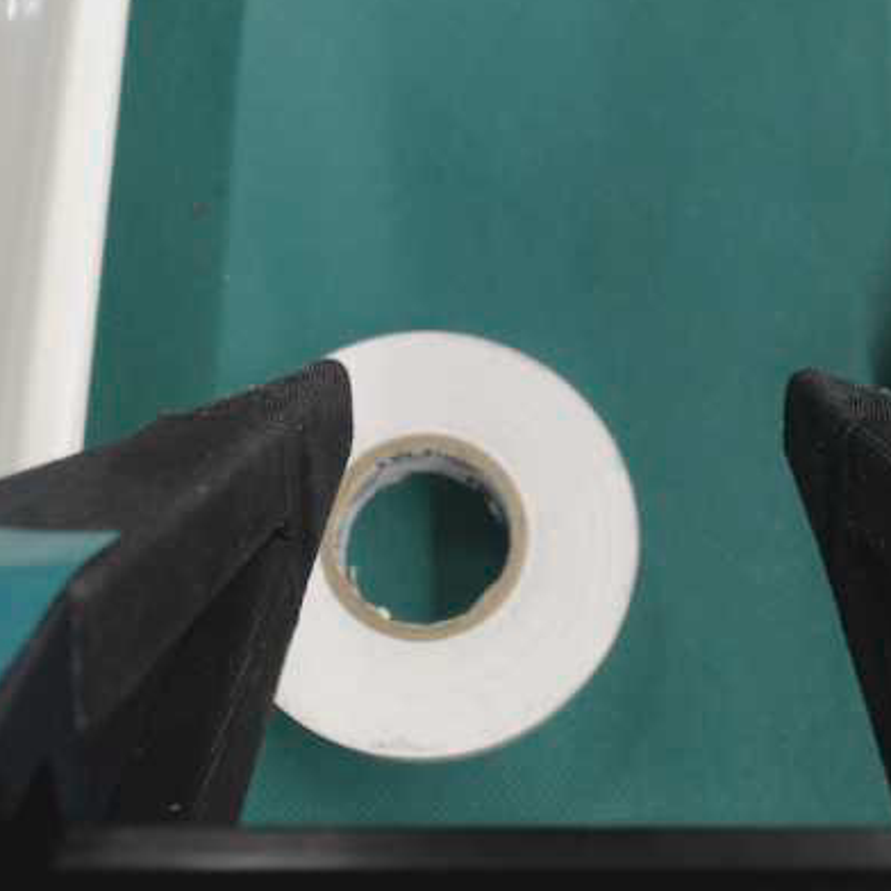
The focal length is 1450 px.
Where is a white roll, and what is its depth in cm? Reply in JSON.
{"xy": [469, 410], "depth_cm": 26.1}
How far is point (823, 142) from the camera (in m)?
0.305
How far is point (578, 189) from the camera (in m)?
0.299
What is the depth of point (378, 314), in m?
0.287
